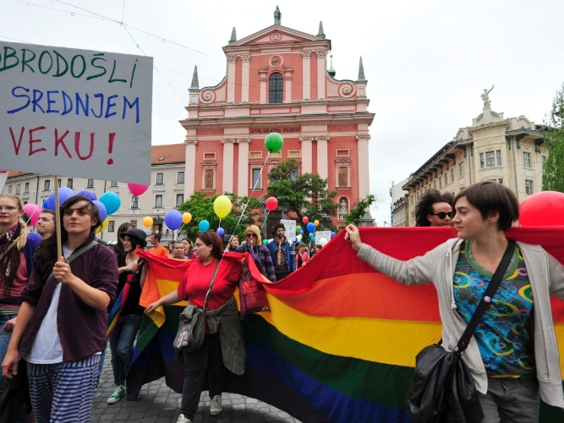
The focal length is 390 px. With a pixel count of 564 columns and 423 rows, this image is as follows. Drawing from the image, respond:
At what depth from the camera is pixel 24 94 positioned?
2.46 m

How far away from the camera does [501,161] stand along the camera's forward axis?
1413 inches

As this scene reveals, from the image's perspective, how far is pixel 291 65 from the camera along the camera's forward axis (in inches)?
1563

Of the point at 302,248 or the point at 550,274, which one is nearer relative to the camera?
the point at 550,274

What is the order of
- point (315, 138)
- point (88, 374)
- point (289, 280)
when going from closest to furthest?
point (88, 374) < point (289, 280) < point (315, 138)

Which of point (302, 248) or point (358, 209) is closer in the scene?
point (302, 248)

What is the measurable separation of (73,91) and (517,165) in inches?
1594

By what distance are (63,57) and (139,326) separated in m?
2.96

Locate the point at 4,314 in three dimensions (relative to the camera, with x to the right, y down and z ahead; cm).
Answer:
(-208, 77, 299)

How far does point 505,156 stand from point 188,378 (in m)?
39.4

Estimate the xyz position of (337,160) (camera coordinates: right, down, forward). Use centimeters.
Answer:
(545, -496, 3771)

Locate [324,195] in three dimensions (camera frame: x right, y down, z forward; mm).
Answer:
(3296, -1211, 30065)

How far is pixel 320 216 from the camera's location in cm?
2971

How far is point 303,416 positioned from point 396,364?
0.99 metres

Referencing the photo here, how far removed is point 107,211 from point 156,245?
1357mm

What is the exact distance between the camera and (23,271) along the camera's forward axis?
3132mm

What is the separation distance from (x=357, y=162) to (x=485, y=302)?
3648cm

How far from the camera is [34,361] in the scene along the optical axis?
2.35 metres

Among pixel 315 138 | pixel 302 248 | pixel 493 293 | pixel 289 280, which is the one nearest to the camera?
pixel 493 293

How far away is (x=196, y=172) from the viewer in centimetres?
3905

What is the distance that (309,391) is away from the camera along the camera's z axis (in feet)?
9.89

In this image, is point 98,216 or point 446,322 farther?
point 98,216

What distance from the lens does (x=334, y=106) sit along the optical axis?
1521 inches
